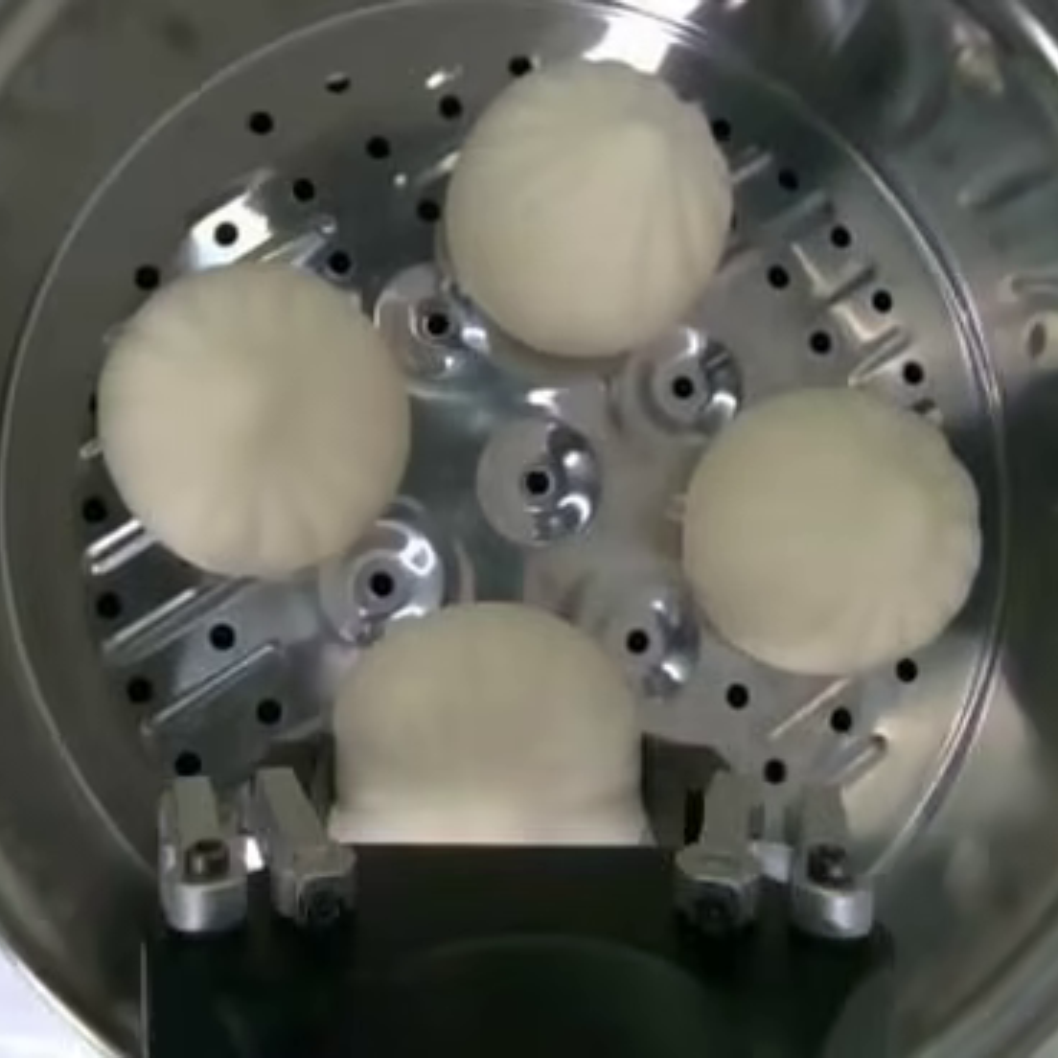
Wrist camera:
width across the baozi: 2.8 inches
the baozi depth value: 8.0 inches
